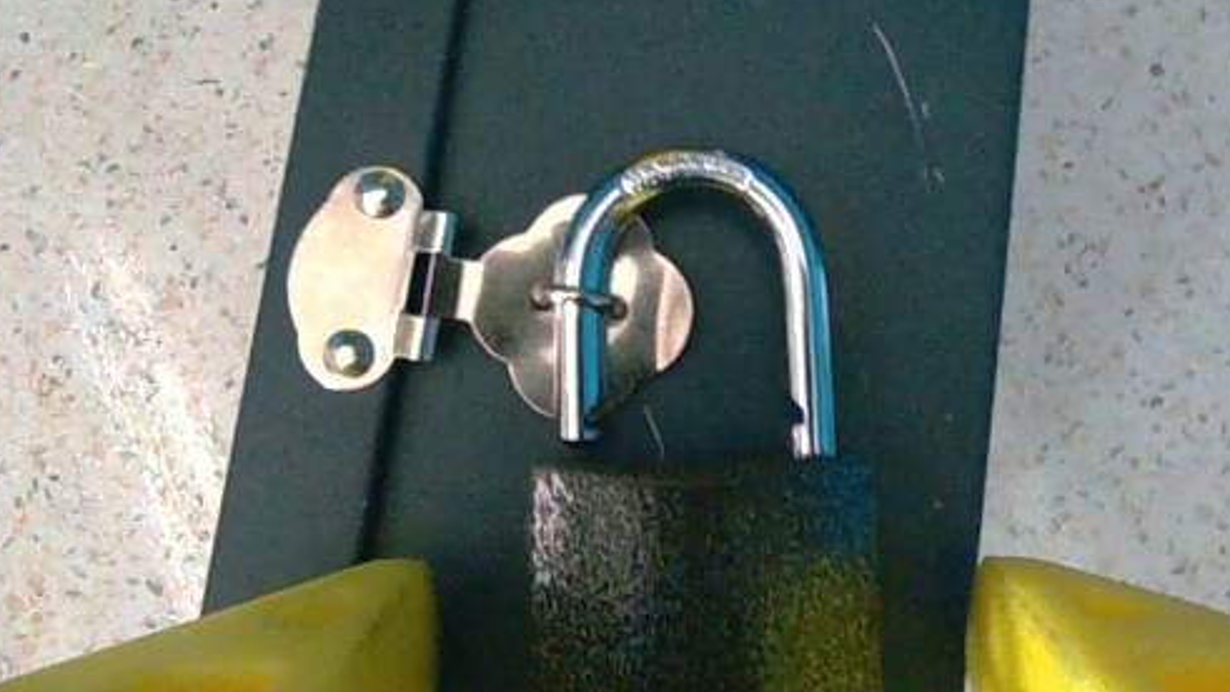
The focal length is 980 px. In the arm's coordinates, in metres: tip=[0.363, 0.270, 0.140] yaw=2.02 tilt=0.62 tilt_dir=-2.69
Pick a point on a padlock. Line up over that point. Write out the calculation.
Padlock: pixel (710, 660)
Spot straight below the gripper: (702, 607)
Gap right in the image ≈ 0.001 m
Gap up in the image ≈ -0.003 m
Image right, in the arm's axes = (cos(yaw), sin(yaw)) = (cos(2.02), sin(2.02)) = (-0.434, 0.901)
Image up, in the arm's axes = (-sin(yaw), cos(yaw)) = (-0.901, -0.434)
Move = gap right × image right + gap up × image up = 0.001 × (-0.434, 0.901) + (-0.003) × (-0.901, -0.434) = (0.002, 0.002) m
Goal = tip + move = (0.363, 0.270) + (0.002, 0.002) = (0.365, 0.272) m
Distance to move = √(0.002² + 0.002²) = 0.003 m
Lined up already (within 0.02 m)? 0.003 < 0.02, so yes
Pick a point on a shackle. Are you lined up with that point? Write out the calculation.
Shackle: pixel (579, 297)
Spot straight below the gripper: (702, 607)
Gap right in the image ≈ -0.012 m
Gap up in the image ≈ 0.030 m
Image right, in the arm's axes = (cos(yaw), sin(yaw)) = (cos(2.02), sin(2.02)) = (-0.434, 0.901)
Image up, in the arm's axes = (-sin(yaw), cos(yaw)) = (-0.901, -0.434)
Move = gap right × image right + gap up × image up = -0.012 × (-0.434, 0.901) + 0.030 × (-0.901, -0.434) = (-0.022, -0.024) m
Goal = tip + move = (0.363, 0.270) + (-0.022, -0.024) = (0.341, 0.246) m
Distance to move = √((-0.022)² + (-0.024)²) = 0.033 m
Lined up (within 0.02 m)? 0.033 ≥ 0.02, so no
